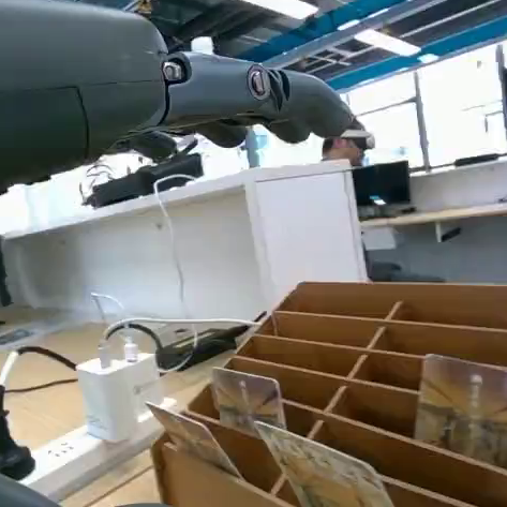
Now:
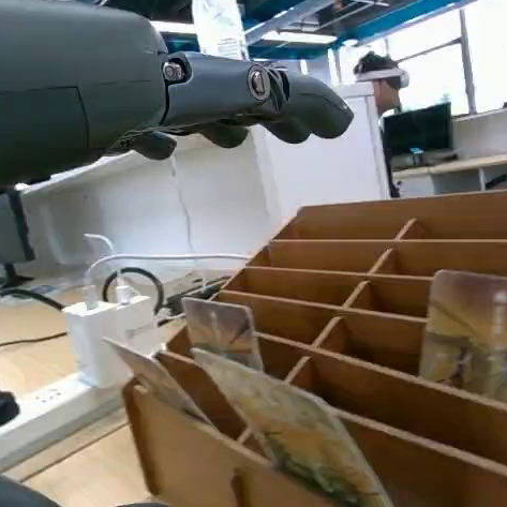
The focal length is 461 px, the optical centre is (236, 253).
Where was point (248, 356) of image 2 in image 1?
[273, 420]
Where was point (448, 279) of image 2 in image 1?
[436, 362]
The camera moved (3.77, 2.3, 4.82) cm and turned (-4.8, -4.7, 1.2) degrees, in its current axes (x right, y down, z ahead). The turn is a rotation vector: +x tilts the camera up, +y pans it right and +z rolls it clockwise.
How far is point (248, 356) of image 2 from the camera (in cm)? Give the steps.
In image 1: (273, 420)
Lens distortion: small
Without the rotation = (273, 420) rotated by (4.8, 4.7, -1.2) degrees = (313, 378)
Disparity in x = 313 - 248 = 65 px
Pixels from centre = 313 - 236 = 77 px
Depth = (focal length * move right - pixels from centre * move ahead) / disparity = (461 * 3.77 - 77 * 4.82) / 65 = (1737.97 - 371.14) / 65 = 1366.83 / 65 = 21.0 cm
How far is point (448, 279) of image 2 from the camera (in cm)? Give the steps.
In image 1: (436, 362)
Lens distortion: small
Without the rotation = (436, 362) rotated by (4.8, 4.7, -1.2) degrees = (481, 321)
Disparity in y = 321 - 279 = 42 px
Pixels from centre = 321 - 253 = 68 px
Depth = (focal length * move down - pixels from centre * move ahead) / disparity = (461 * 2.3 - 68 * 4.82) / 42 = (1060.3 - 327.76) / 42 = 732.54 / 42 = 17.4 cm
